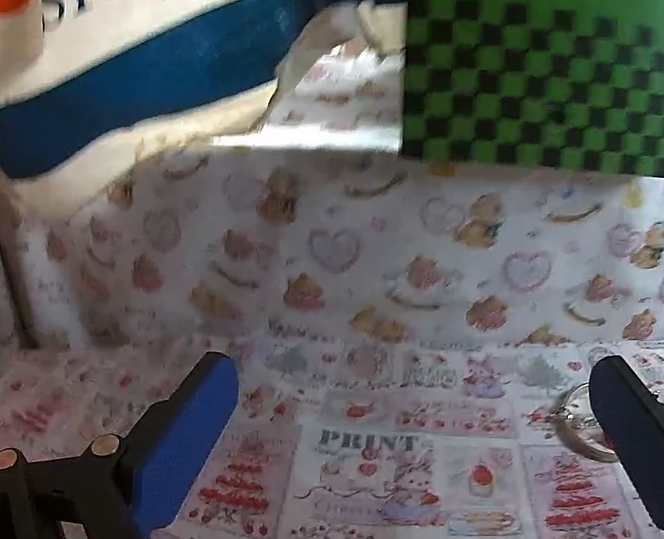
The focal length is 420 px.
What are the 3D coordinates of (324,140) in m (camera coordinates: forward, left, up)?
(0.269, 0.006, 0.085)

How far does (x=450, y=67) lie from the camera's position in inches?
7.61

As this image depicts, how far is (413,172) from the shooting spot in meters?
0.247

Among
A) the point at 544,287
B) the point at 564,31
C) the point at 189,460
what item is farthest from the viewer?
the point at 544,287

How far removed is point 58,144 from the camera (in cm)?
22.9

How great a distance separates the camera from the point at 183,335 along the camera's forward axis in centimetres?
33.2

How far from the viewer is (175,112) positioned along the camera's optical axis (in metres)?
0.246

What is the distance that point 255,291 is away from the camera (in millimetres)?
309

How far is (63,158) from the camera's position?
24.1cm

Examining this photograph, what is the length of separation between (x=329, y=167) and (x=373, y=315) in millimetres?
110

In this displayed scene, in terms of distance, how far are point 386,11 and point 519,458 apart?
0.293 meters

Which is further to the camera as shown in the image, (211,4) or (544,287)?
(544,287)

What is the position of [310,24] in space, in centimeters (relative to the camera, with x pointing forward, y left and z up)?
(19.5, 1.6, 12.8)

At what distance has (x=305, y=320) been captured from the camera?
1.023ft

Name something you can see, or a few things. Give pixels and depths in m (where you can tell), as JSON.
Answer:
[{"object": "green checkered box", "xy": [542, 54], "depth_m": 0.178}, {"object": "bracelet", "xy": [577, 425]}]

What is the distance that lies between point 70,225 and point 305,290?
225 millimetres

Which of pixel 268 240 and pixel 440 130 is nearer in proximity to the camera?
pixel 440 130

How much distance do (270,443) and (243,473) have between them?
0.025 metres
